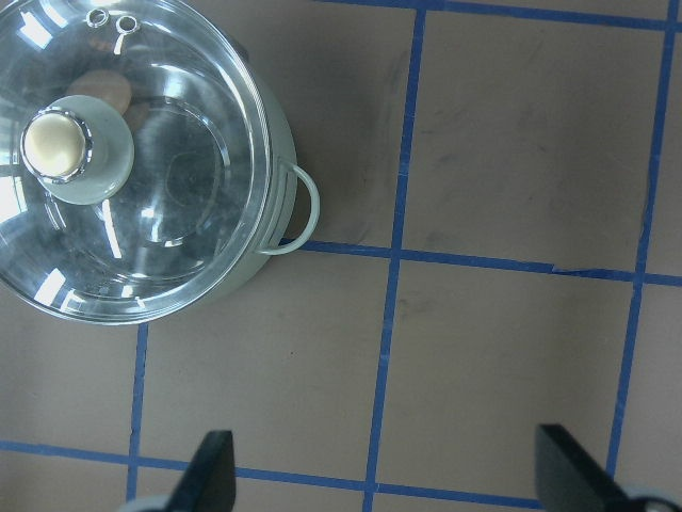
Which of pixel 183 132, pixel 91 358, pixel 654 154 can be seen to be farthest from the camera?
pixel 91 358

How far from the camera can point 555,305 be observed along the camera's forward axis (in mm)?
478

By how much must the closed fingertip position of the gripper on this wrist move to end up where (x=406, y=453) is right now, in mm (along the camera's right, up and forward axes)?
(48, -142, 335)

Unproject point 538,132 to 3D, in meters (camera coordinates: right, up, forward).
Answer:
(0.182, 0.114, 0.467)

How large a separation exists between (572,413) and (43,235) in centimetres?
49.7

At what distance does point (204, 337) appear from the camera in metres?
0.494

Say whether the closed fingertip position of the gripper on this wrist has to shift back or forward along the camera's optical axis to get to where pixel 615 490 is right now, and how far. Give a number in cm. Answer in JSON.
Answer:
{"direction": "back", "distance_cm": 5.1}

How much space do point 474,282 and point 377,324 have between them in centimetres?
10.3

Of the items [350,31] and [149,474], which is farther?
[149,474]

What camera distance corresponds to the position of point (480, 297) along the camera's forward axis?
0.480m

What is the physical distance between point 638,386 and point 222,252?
41.7cm

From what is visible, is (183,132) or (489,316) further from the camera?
(489,316)

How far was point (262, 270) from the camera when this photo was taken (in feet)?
1.595

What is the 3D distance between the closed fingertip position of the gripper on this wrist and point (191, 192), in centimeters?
26.9

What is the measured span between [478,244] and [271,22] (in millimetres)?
291

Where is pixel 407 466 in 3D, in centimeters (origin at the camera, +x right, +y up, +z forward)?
(6.0, -21.5, 49.5)

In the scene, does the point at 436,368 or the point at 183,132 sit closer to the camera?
the point at 183,132

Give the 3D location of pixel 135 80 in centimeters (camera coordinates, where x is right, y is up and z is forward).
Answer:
(-15.8, 12.9, 36.7)

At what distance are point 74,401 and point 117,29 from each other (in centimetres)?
36.7

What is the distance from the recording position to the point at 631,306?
476 mm

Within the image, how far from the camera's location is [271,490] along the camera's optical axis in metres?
0.503

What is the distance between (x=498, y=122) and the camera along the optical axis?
46.8 centimetres

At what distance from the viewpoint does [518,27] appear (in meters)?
0.461

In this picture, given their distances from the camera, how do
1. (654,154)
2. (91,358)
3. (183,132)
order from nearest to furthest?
(183,132)
(654,154)
(91,358)

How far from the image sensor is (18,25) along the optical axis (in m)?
0.348

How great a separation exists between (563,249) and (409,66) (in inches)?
8.98

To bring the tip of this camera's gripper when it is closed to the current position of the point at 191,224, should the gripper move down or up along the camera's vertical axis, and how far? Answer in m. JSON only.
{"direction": "up", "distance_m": 0.081}
